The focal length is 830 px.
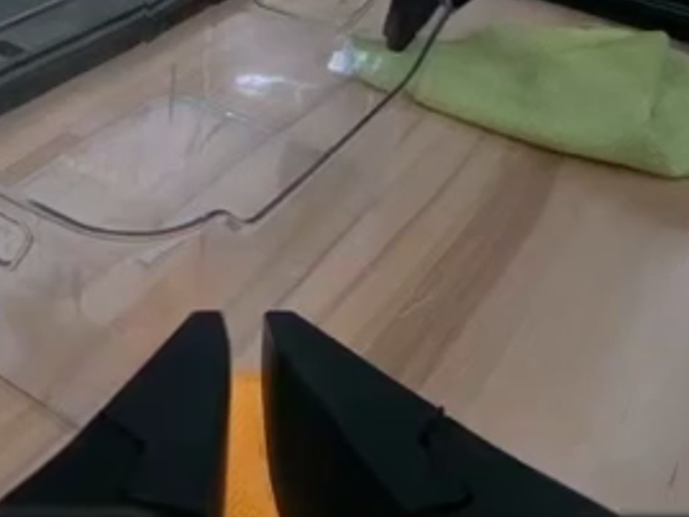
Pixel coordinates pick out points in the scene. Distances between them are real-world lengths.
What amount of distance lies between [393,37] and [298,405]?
516 mm

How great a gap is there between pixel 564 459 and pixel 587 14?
0.48 metres

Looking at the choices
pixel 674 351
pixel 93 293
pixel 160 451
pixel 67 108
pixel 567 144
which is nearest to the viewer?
pixel 160 451

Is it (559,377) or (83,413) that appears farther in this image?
(559,377)

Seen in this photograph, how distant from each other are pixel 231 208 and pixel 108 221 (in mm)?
63

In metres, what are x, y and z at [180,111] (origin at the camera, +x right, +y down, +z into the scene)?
(-0.097, -0.087, 0.481)

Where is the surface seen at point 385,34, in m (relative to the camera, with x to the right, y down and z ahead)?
(0.027, -0.156, 0.588)

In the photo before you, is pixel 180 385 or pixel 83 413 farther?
pixel 83 413

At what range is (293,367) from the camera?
0.09 meters

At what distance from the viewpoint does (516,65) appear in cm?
60.2

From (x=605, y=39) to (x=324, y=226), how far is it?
1.106ft

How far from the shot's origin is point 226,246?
15.46 inches

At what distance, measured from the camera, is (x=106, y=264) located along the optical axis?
36.7cm

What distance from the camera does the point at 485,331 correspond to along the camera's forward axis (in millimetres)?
384

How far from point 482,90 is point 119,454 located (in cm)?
52.5

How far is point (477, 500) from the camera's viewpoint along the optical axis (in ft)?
0.21

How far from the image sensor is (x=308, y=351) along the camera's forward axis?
0.09 metres

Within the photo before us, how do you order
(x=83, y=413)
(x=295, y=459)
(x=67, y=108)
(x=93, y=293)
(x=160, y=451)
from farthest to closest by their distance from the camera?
(x=67, y=108)
(x=93, y=293)
(x=83, y=413)
(x=295, y=459)
(x=160, y=451)

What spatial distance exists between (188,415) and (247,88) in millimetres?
458

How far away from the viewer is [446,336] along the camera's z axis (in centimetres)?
37.6

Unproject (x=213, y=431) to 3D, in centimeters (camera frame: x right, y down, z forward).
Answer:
(-1.1, 1.5, 7.2)

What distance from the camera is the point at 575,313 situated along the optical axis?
0.41 meters

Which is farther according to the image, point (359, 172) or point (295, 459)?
point (359, 172)
